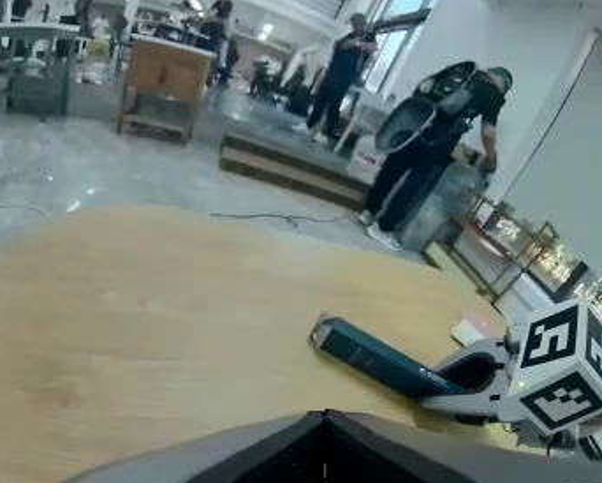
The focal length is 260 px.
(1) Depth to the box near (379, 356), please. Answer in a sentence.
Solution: The box near (379, 356) lies at roughly 0.26 metres from the camera.
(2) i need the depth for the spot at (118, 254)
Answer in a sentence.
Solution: The distance from the camera to the spot at (118, 254) is 0.29 metres.
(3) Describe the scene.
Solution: A light wooden table fills the foreground, with a long dark teal box held at one end by a gripper that carries a cube of black and white markers. Behind it is a large room with a shiny grey floor, a low wooden step and several people. One person wearing a backpack is bending over near the right side.
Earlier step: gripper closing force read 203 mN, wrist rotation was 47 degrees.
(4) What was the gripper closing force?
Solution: The gripper closing force was 203 mN.
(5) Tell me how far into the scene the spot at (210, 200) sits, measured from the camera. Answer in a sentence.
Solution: The spot at (210, 200) sits 1.47 metres from the camera.
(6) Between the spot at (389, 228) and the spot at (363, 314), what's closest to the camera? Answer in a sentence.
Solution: Of the two, the spot at (389, 228) and the spot at (363, 314), the one nearest the camera is the spot at (363, 314).
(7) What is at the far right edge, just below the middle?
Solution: A cube with black and white markers
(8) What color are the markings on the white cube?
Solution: Black
